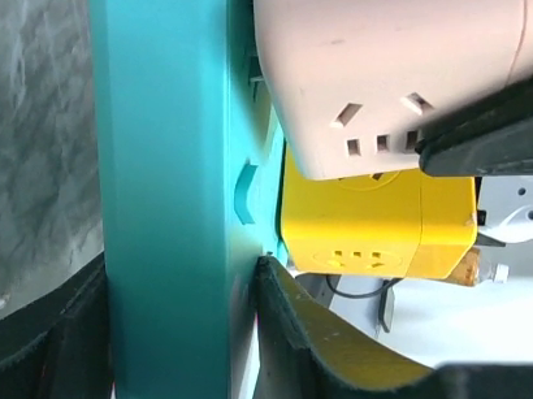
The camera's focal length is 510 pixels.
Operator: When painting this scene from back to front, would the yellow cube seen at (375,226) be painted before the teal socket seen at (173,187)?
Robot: Yes
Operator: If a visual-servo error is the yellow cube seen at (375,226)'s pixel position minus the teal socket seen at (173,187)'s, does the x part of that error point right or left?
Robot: Right
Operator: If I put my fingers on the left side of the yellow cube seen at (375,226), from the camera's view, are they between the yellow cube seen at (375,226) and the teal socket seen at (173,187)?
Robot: Yes
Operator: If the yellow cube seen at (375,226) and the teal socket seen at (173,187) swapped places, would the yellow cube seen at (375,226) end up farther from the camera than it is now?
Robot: No
